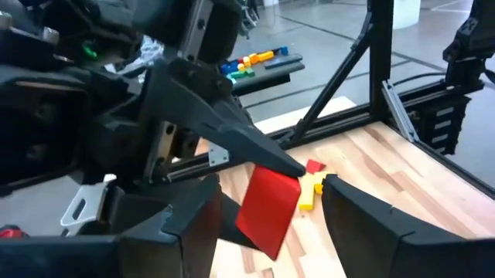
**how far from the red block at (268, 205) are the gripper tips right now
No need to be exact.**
1 centimetre

